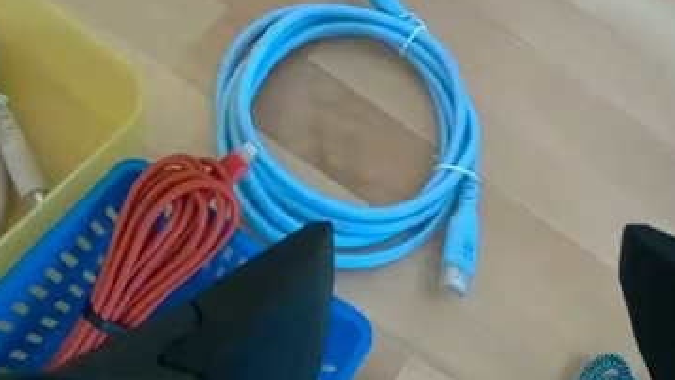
The light-blue coil @ (354,148) has a depth from the camera of 0.316 metres.
In this image, the depth of the spot at (53,297) is roughly 0.229 metres.
In the depth comparison of the blue basket @ (72,309) and the spot at (643,176), the closer one is the blue basket @ (72,309).
The spot at (464,12) appears at a camera distance of 0.354 metres.
